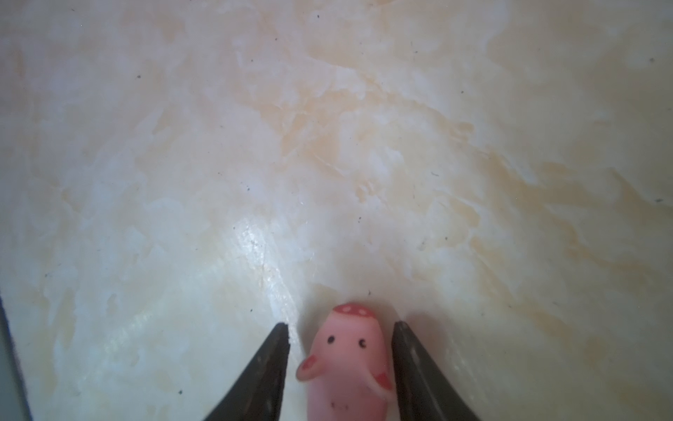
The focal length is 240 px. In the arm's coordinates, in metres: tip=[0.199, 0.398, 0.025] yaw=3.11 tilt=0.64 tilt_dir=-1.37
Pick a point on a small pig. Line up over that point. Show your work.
Small pig: at (348, 364)
Spot straight below the gripper: (337, 334)
Error right in the image ≈ 0.006 m
Error up in the image ≈ -0.005 m
Image right, in the arm's axes = (cos(yaw), sin(yaw)) = (cos(3.11), sin(3.11)) = (-1.000, 0.032)
Image up, in the arm's axes = (-sin(yaw), cos(yaw)) = (-0.032, -1.000)
Move = error right × image right + error up × image up = 0.006 × (-1.000, 0.032) + (-0.005) × (-0.032, -1.000) = (-0.006, 0.005) m
New position = tip + move = (0.199, 0.398) + (-0.006, 0.005) = (0.193, 0.403) m
Length of the move = √((-0.006)² + 0.005²) = 0.008 m
Lined up before the move (within 0.02 m)? 0.008 < 0.02, so yes
